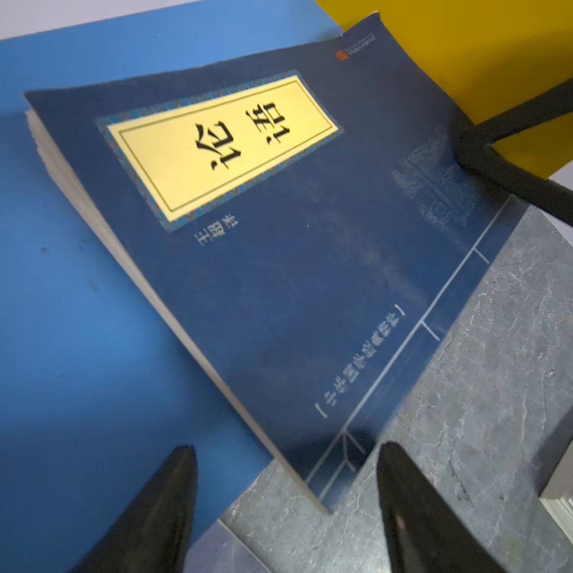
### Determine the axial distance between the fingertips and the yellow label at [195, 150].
53 millimetres ahead.

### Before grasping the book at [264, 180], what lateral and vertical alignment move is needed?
The offset is 5 millimetres left and 66 millimetres up.

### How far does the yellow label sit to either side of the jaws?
It's 27 millimetres left.

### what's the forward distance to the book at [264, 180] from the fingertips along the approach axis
Still 59 millimetres.

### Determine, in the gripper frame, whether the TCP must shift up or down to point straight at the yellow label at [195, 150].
In the gripper's own frame, the vertical direction toward the yellow label at [195, 150] is up.

